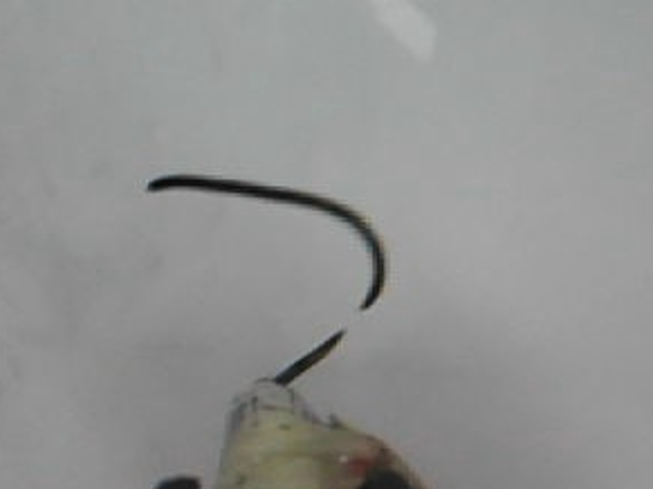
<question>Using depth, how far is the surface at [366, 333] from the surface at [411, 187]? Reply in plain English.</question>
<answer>The Euclidean distance from the surface at [366, 333] to the surface at [411, 187] measures 2.8 cm.</answer>
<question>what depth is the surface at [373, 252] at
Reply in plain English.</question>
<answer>Seen from the camera, the surface at [373, 252] lies at a depth of 20.0 cm.</answer>
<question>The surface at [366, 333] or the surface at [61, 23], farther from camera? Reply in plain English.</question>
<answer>Between the surface at [366, 333] and the surface at [61, 23], the more distant from the lens is the surface at [61, 23].</answer>
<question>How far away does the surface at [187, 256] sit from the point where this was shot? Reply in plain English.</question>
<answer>The distance between the lens and the surface at [187, 256] is 22.2 cm.</answer>
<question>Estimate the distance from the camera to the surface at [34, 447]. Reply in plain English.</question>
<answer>Looking through the camera, the surface at [34, 447] is about 24.1 cm away.</answer>
